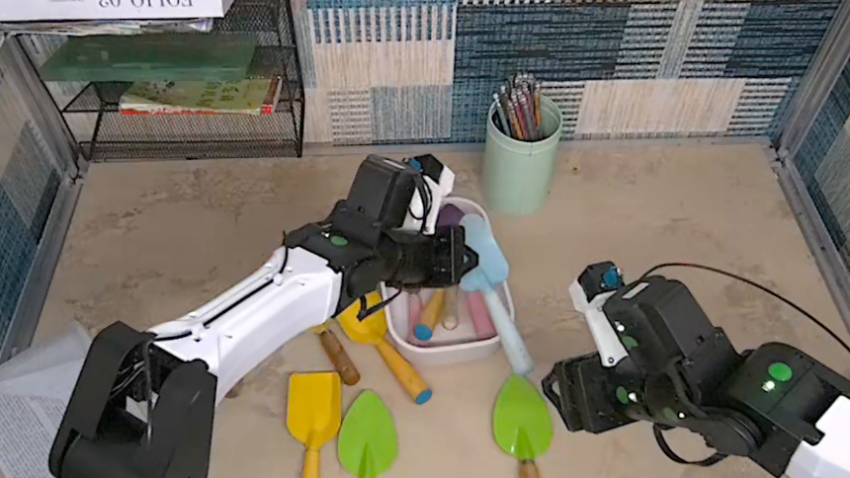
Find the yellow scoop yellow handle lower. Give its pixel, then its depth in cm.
(313, 400), 93.5 cm
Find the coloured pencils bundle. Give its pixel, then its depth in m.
(518, 101), 1.047 m
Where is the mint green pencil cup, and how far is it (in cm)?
(517, 172), 109.0 cm
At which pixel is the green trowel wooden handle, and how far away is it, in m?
(521, 424), 0.932 m
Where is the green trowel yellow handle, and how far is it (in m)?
(368, 440), 0.918 m
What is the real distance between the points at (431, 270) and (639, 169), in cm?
55.1
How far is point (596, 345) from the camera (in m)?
0.689
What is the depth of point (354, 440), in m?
0.915
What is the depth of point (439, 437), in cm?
92.5
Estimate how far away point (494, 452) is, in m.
0.908
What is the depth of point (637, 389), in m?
0.642
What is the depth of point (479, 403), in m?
0.946
